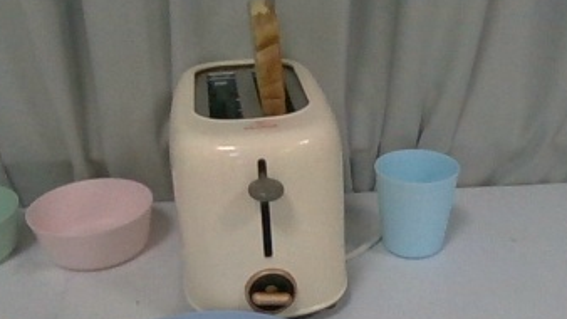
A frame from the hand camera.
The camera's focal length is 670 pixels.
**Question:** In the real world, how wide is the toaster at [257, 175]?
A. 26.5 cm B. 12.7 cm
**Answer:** B.

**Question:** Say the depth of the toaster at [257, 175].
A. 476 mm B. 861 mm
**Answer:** A.

